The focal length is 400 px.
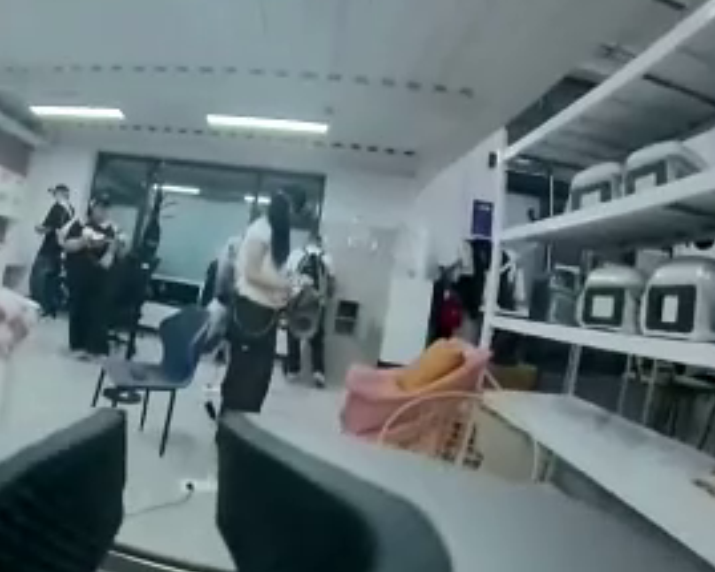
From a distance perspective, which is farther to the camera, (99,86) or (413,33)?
(99,86)

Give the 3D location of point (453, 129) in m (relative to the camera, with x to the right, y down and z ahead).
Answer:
(1.118, -1.640, 4.444)

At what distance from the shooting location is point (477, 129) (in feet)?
13.81

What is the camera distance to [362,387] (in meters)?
2.21

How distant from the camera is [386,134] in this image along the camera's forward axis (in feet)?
15.44

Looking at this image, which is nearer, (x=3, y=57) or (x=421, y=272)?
(x=3, y=57)

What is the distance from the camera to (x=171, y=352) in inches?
82.56

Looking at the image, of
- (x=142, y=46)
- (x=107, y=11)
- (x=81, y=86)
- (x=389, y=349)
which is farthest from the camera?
(x=389, y=349)

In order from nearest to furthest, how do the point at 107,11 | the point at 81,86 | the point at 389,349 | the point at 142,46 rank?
1. the point at 107,11
2. the point at 142,46
3. the point at 81,86
4. the point at 389,349

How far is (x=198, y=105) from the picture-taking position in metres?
3.93

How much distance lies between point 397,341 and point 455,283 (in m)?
1.05

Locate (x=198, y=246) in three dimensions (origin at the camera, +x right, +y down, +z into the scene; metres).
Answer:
(-2.034, -0.494, 4.963)

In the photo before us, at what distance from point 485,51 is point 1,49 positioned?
172.36 inches

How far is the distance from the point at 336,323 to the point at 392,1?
3.66m

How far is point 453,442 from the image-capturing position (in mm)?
2307

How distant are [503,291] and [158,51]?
16.179 feet

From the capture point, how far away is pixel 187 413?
8.618 ft

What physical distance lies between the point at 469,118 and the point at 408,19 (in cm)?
174.3

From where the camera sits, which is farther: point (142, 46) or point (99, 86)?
point (99, 86)

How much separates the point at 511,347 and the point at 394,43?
146.90 inches

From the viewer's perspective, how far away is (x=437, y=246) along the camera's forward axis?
5.52 meters

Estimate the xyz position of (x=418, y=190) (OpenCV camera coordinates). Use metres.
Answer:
(0.833, -1.219, 5.478)

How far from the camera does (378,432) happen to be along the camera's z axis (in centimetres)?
215.8
